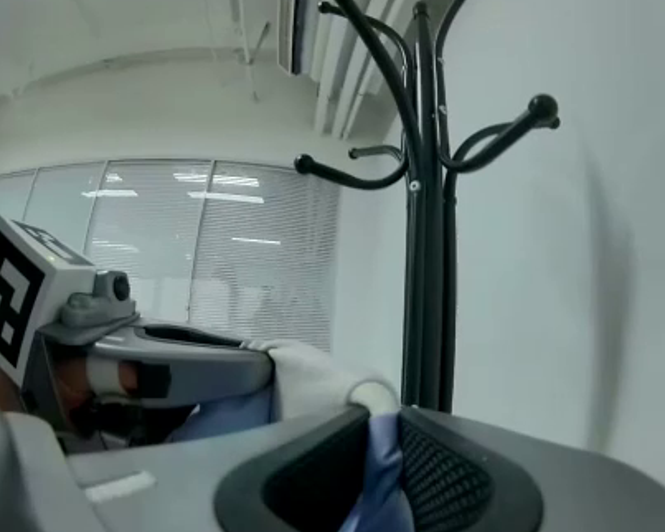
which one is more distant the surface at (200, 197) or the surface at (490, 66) The surface at (200, 197), I'd say.
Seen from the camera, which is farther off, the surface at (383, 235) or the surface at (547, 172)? The farther one is the surface at (383, 235).
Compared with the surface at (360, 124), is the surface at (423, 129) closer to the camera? Yep
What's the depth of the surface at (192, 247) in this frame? I'd estimate 1.91 meters.
